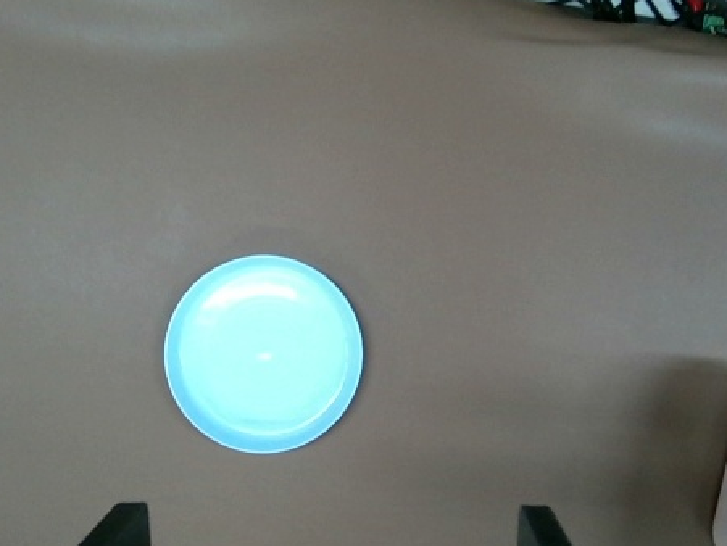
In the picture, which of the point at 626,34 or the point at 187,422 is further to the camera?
the point at 626,34

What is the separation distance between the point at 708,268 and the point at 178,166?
1.748 ft

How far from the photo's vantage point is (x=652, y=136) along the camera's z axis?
625 millimetres

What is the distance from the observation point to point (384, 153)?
620 millimetres

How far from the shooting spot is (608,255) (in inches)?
24.17

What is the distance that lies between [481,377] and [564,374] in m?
0.083

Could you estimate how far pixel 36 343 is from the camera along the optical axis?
0.600 meters

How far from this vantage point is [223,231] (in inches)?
24.08

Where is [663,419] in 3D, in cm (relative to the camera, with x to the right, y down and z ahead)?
(29.5, 14.4, 60.0)

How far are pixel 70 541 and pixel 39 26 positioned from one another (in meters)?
0.502

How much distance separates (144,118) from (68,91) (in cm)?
7.9

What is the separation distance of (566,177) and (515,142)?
6.2 centimetres

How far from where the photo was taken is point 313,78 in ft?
2.053

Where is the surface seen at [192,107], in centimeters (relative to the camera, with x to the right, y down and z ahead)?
(-16.7, -16.2, 62.2)

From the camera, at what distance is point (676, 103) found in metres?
0.627

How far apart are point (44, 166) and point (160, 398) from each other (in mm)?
253

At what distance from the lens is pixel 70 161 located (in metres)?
0.616

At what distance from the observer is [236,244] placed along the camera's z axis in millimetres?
611

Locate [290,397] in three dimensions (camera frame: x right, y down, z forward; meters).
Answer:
(-0.069, 0.119, 0.593)
